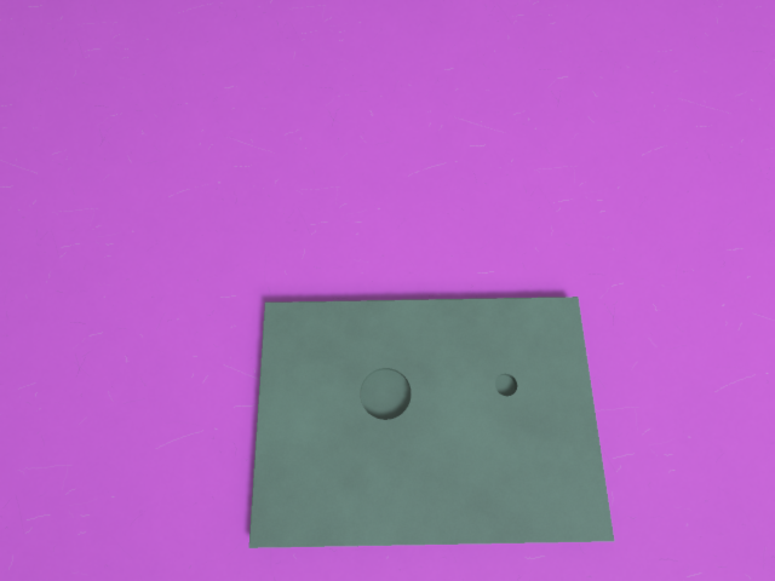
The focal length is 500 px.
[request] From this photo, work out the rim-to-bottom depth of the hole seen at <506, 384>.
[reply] 0.006m
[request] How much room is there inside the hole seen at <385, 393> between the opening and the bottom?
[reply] 0.007m
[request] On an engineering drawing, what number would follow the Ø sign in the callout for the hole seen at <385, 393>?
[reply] 0.032m
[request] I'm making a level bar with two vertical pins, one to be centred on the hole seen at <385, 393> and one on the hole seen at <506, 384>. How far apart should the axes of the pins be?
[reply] 0.075m
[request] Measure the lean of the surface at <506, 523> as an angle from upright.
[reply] 90 degrees
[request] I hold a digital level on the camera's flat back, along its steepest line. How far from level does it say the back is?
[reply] 19 degrees
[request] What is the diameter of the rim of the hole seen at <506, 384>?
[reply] 0.014m
